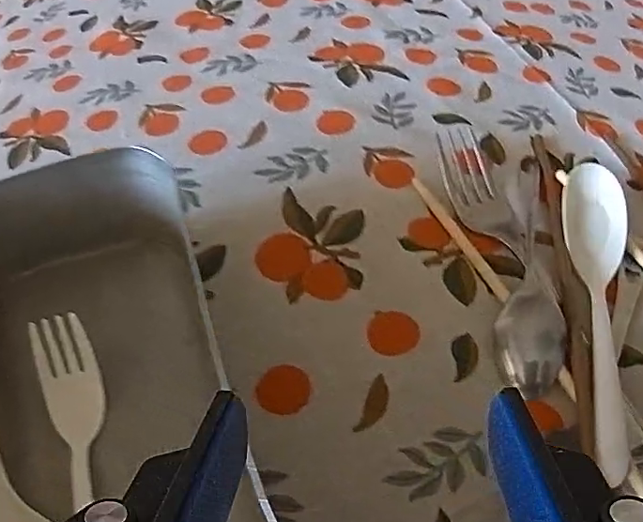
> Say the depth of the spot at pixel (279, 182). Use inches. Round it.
11 inches
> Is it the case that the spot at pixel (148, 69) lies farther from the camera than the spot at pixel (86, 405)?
yes
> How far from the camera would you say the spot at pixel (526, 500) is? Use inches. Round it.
4 inches
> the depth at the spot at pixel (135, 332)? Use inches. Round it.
9 inches
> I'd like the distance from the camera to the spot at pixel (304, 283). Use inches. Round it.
10 inches
